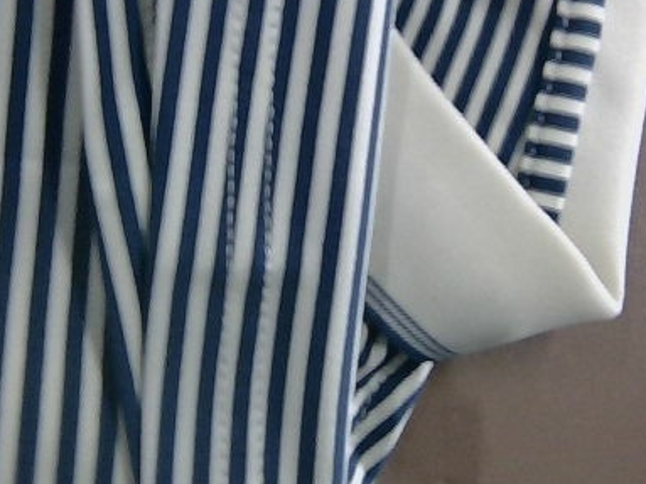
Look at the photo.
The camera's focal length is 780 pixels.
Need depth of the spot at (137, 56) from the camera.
about 130 mm
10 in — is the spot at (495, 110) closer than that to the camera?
yes
